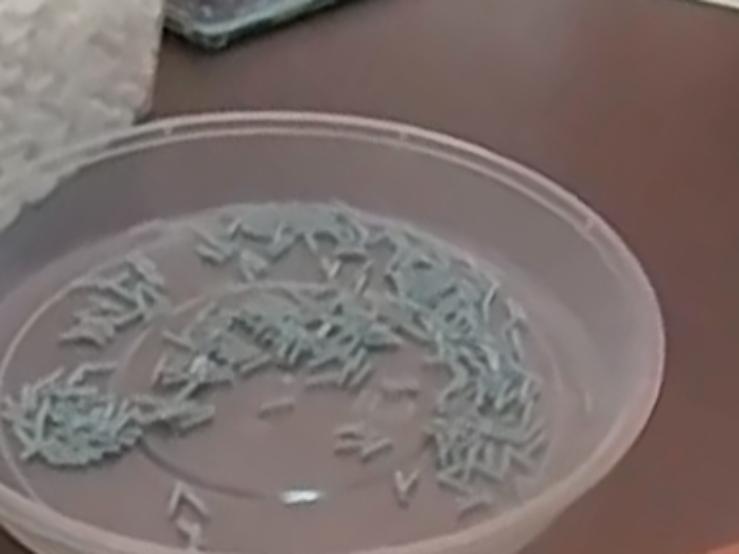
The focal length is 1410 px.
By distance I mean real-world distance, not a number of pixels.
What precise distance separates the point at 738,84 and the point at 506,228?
0.943 feet

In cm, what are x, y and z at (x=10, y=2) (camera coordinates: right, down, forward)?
(-12.4, -9.5, 50.0)

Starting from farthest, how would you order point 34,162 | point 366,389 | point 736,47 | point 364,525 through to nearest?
point 736,47 > point 34,162 > point 366,389 > point 364,525

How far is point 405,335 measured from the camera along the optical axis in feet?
1.616

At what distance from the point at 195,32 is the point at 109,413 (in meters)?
0.277

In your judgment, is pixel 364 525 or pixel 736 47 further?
pixel 736 47

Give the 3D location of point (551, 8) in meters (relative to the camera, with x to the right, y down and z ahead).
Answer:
(0.102, -0.151, 0.789)

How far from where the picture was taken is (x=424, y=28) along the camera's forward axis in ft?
2.523

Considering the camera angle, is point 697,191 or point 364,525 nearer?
point 364,525

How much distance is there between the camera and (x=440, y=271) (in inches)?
20.60

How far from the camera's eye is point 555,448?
1.467ft

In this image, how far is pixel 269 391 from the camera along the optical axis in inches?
18.57

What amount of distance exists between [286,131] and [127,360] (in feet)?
0.401

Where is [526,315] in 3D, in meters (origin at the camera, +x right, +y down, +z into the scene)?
(0.056, 0.014, 0.504)

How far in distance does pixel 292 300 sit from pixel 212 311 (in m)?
0.028

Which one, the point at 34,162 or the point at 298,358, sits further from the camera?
the point at 34,162

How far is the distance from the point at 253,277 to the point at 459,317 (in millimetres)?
79

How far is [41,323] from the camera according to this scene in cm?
49.1

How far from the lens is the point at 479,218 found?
0.544 m

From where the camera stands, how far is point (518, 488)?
434 mm

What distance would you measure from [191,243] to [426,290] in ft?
0.301

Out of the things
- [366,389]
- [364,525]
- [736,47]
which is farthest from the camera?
[736,47]

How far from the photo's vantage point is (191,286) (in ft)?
1.689
